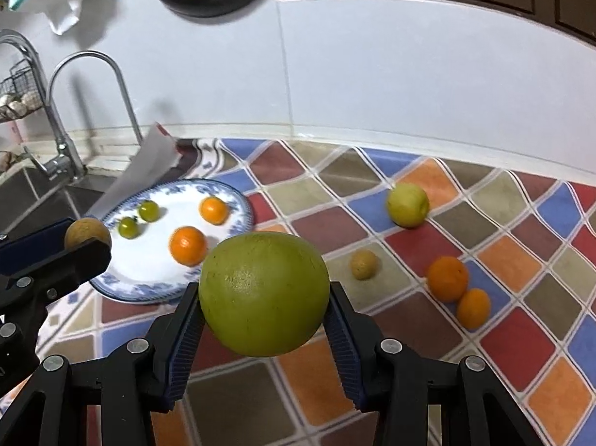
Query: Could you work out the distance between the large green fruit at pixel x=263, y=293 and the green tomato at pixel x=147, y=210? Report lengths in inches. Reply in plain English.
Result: Taking depth into account, the large green fruit at pixel x=263, y=293 and the green tomato at pixel x=147, y=210 are 12.4 in apart.
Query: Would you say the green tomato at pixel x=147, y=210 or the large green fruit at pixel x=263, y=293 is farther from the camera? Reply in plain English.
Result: Comparing the large green fruit at pixel x=263, y=293 and the green tomato at pixel x=147, y=210, the more distant object is the green tomato.
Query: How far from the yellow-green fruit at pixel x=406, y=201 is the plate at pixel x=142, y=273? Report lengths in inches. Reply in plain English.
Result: The 3D distance between the plate at pixel x=142, y=273 and the yellow-green fruit at pixel x=406, y=201 comes to 11.4 in.
